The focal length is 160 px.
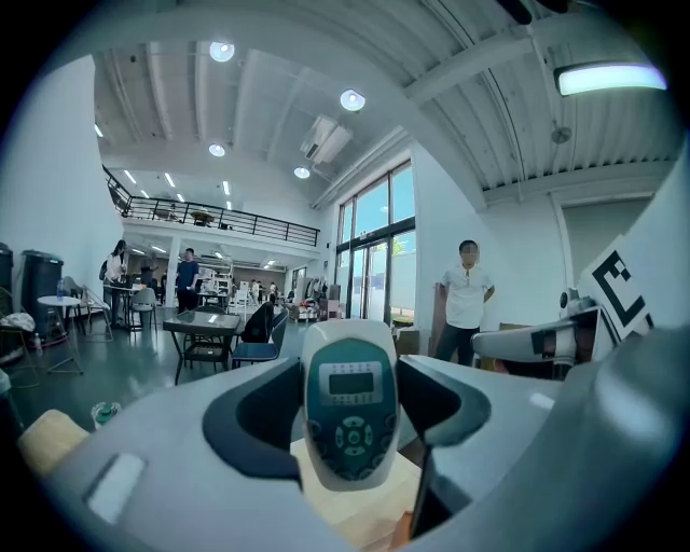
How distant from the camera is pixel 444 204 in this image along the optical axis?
2416 millimetres

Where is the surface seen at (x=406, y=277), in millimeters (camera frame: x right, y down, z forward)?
(1283, -24, 3395)

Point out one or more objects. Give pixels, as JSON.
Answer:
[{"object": "remote control", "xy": [347, 404]}]

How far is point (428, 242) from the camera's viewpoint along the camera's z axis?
2.661 meters

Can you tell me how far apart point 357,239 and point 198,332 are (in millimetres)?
4420

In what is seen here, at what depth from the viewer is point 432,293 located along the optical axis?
8.290 ft

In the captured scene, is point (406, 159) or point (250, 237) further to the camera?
point (250, 237)

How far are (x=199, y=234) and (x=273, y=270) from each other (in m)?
2.994

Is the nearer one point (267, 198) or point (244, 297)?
point (244, 297)

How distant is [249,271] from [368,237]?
15.397 feet

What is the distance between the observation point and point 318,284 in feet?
17.695

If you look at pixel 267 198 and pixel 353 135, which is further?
pixel 267 198

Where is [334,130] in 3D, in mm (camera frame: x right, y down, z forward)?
(-324, -3815, 3355)

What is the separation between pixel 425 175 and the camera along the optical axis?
2.723 metres

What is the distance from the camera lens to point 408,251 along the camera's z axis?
342.7cm

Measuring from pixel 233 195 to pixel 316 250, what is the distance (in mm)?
3674

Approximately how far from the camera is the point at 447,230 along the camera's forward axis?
238.0 cm

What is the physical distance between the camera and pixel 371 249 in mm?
4403
